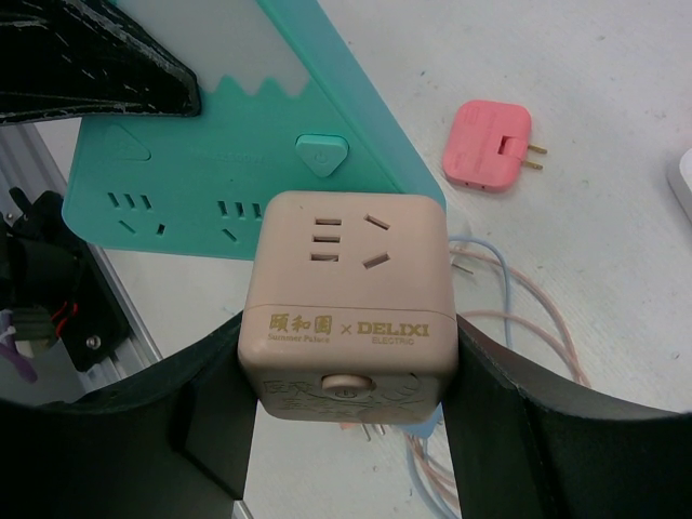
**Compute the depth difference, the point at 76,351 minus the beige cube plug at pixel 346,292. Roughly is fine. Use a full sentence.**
Behind the beige cube plug at pixel 346,292, at a greater camera distance, sits the point at 76,351, by 12 inches.

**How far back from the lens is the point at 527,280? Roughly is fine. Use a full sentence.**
In this image, the depth of the point at 527,280 is roughly 12 inches.

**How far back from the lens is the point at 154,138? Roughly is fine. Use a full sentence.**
The point at 154,138 appears at a camera distance of 5 inches.

